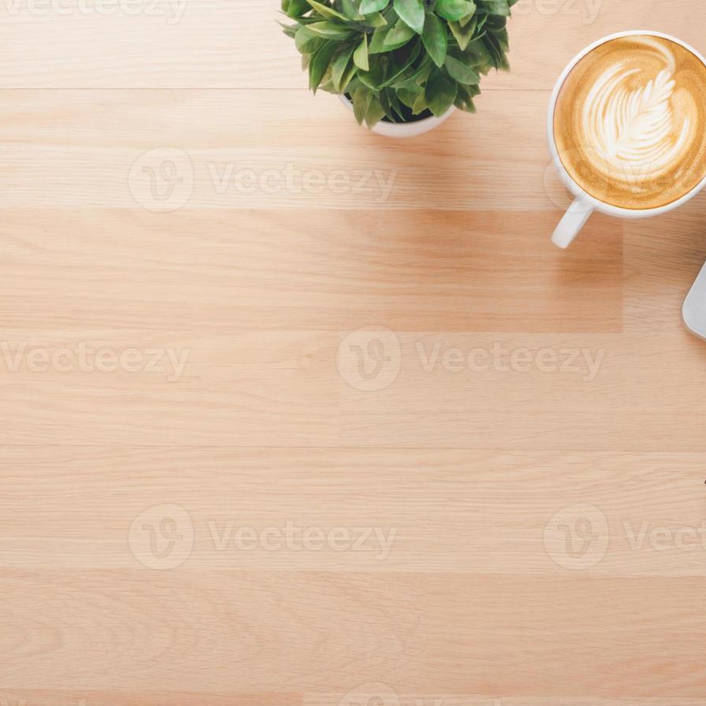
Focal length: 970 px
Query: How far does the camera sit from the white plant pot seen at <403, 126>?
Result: 50.5 cm
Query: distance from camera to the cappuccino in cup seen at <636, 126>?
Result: 49.9 cm
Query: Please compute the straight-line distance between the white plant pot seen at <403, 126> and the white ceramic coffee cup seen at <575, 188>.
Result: 9.4 cm
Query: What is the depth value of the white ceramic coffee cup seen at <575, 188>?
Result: 49.2 cm
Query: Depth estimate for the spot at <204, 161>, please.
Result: 55.5 cm
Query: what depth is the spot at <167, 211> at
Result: 55.6 cm
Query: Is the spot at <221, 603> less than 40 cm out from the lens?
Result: no
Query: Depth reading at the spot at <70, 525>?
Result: 55.6 cm
